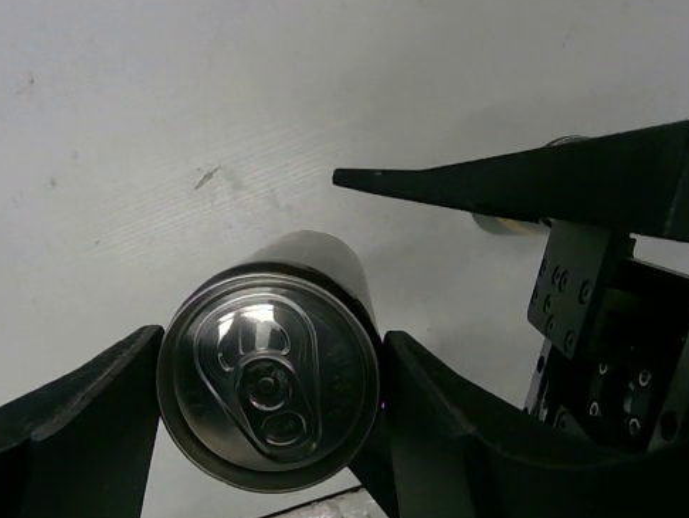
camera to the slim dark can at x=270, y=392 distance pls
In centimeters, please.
13.0 centimeters
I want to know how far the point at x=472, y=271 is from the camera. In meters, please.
0.467 meters
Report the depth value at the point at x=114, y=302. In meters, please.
0.456 meters
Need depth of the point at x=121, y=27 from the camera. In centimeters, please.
45.1 centimeters
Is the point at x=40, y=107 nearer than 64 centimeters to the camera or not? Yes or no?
yes
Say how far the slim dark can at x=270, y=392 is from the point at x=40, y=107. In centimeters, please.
43.0 centimeters
